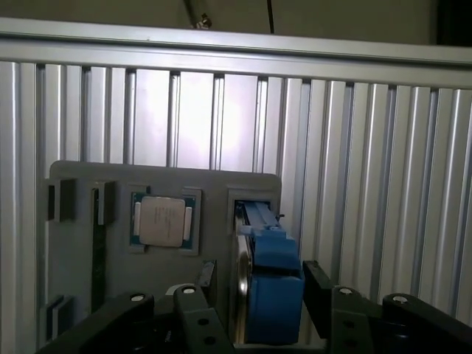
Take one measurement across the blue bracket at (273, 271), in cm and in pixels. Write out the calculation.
Actual size ≈ 2.1 cm
Opposite edges: (252, 273), (302, 270)
Apparent size = √((302 − 252)² + (273 − 270)²) = 50 px
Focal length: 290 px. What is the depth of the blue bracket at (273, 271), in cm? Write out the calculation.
Distance = focal length × actual size / apparent size = 290 × 2.1 / 50 = 12.2 cm
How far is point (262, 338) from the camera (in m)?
0.115
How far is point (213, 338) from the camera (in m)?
0.080
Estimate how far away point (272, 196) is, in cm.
25.9
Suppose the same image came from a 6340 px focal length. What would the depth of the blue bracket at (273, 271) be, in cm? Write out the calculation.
Distance = focal length × actual size / apparent size = 6340 × 2.1 / 50 = 266.3 cm
